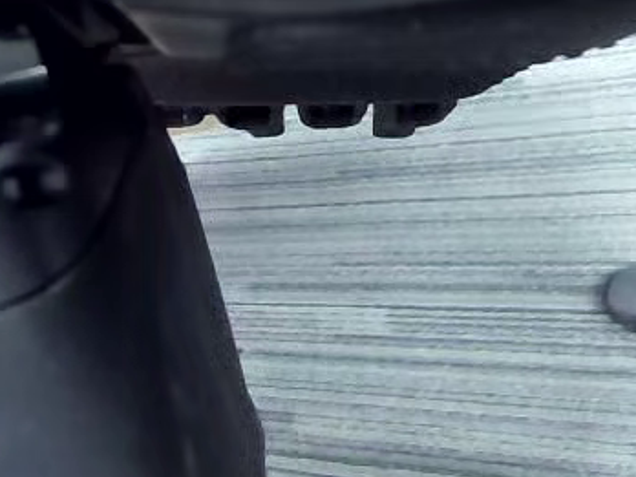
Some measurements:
<question>Which is at less depth: pixel x=275, y=401 or pixel x=406, y=106?
[A] pixel x=406, y=106 [B] pixel x=275, y=401</question>
<answer>[A]</answer>
<question>How far into the scene is pixel x=516, y=328, counting from the camera?
[A] 571 mm [B] 847 mm</question>
<answer>[A]</answer>
<question>Which is the more faraway one, pixel x=381, y=300 or pixel x=335, y=42?
[A] pixel x=335, y=42 [B] pixel x=381, y=300</question>
<answer>[B]</answer>
<question>Pixel x=335, y=42 is how far from pixel x=275, y=401?
[A] 281 mm [B] 593 mm</question>
<answer>[B]</answer>
<question>What depth would a depth sensor at the camera report for pixel x=275, y=298?
[A] 143 mm [B] 301 mm [C] 1337 mm [D] 634 mm</question>
<answer>[D]</answer>
<question>What is the distance between the camera and pixel x=594, y=207?
[A] 1984 mm [B] 304 mm [C] 1061 mm [D] 568 mm</question>
<answer>[D]</answer>
